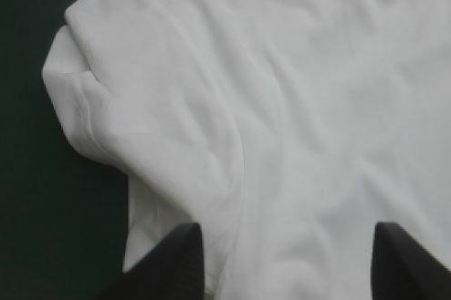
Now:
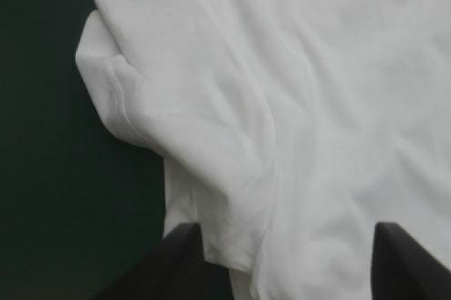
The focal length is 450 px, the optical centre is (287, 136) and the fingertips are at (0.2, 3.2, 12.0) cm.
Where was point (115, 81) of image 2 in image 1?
[82, 97]
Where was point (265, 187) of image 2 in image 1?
[230, 208]
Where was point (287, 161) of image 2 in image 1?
[253, 182]
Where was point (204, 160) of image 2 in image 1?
[169, 180]
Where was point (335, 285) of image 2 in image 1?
out of view
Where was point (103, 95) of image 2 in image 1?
[69, 111]
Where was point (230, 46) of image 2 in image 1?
[201, 66]
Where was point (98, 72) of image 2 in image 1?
[64, 87]
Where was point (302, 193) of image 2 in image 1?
[267, 214]
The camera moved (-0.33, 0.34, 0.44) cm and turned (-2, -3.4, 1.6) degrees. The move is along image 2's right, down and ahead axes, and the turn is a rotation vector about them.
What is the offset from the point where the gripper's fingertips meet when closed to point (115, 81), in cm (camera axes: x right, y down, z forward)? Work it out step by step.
Same point in image 1: (82, 97)
Lens distortion: small
Corrected for the turn = (82, 97) rotated by (2, 3.4, -1.6) degrees = (112, 88)
Shift in y = 88 - 81 = 7 px, too small to triangulate
Depth ~ 25.6 cm
Right of the camera = (x - centre x) * depth / focal length = (115 - 287) * 25.6 / 450 = -9.8 cm
Down from the camera = (y - centre y) * depth / focal length = (81 - 136) * 25.6 / 450 = -3.1 cm
From the fingertips = (right, down, depth) - fingertips = (-9.8, -3.1, 25.6) - (0.2, 3.2, 12.0) = (-10.0, -6.3, 13.6) cm
Is that point where the fingertips would close? no
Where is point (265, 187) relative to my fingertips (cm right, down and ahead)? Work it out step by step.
Same point in image 1: (230, 208)
Lens distortion: small
Corrected for the turn = (230, 208) rotated by (2, 3.4, -1.6) degrees = (259, 193)
Shift in x = 259 - 265 = -6 px, too small to triangulate
Depth ~ 24.1 cm
Right of the camera = (x - centre x) * depth / focal length = (265 - 287) * 24.1 / 450 = -1.2 cm
Down from the camera = (y - centre y) * depth / focal length = (187 - 136) * 24.1 / 450 = 2.7 cm
From the fingertips = (right, down, depth) - fingertips = (-1.2, 2.7, 24.1) - (0.2, 3.2, 12.0) = (-1.4, -0.5, 12.1) cm
Is that point where the fingertips would close? no
